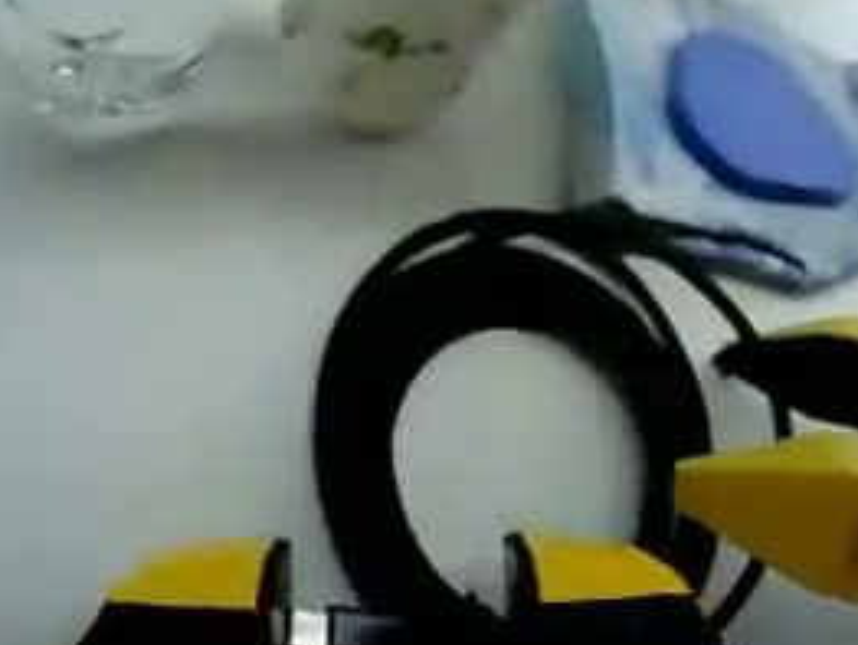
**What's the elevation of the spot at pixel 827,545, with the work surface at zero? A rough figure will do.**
6 cm

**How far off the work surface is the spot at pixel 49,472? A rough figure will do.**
0 cm

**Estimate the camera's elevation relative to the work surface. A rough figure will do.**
14 cm

